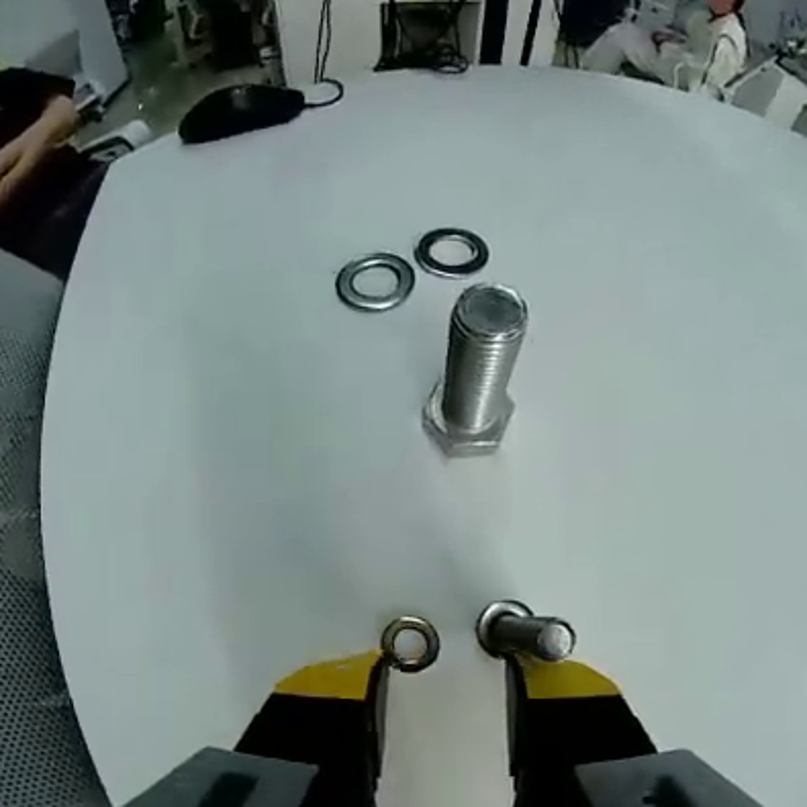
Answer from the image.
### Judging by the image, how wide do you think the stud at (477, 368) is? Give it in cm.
1.9cm

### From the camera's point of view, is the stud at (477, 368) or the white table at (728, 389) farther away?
the white table

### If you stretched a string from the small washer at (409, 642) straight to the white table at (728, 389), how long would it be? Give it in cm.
18.1cm

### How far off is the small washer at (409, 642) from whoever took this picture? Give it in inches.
5.2in

